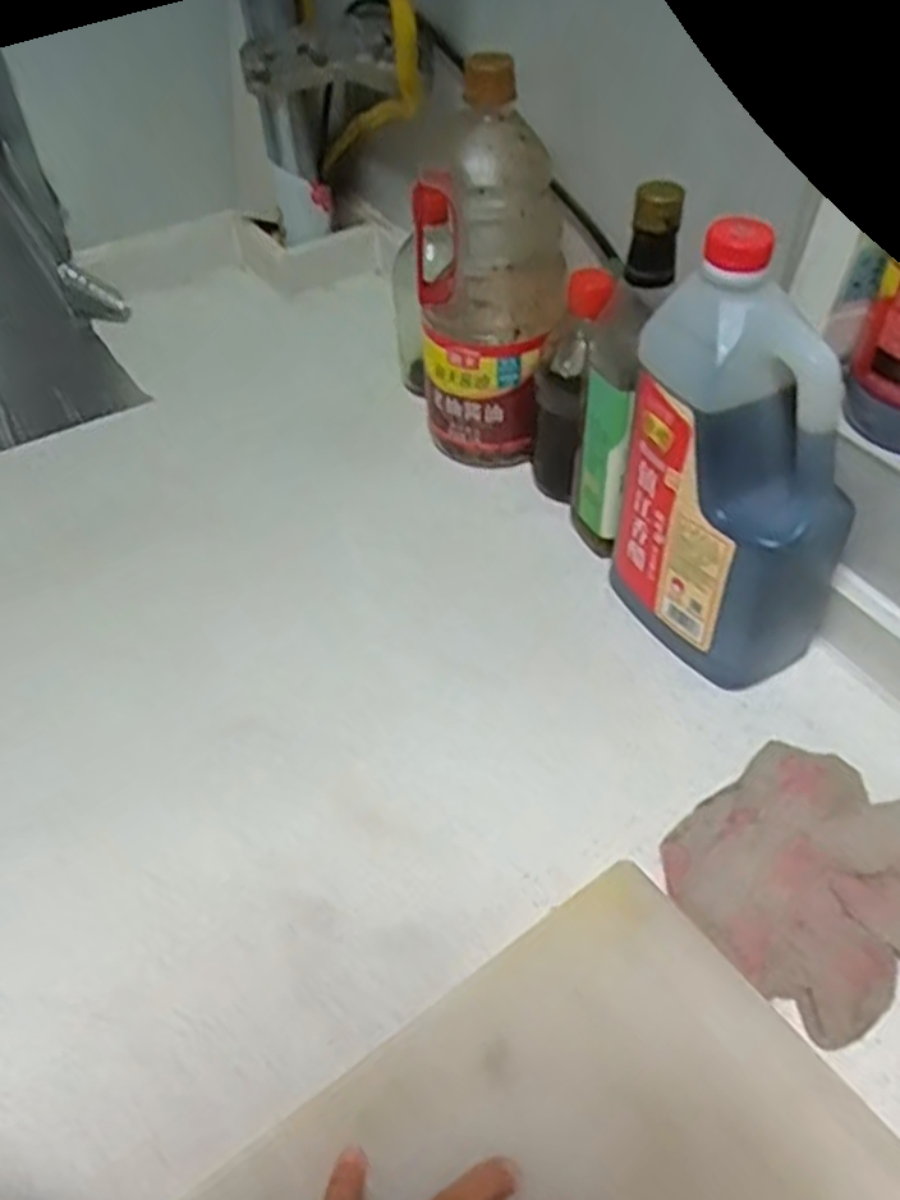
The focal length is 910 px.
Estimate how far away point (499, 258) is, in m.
0.646
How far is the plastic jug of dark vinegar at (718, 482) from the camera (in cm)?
55.7
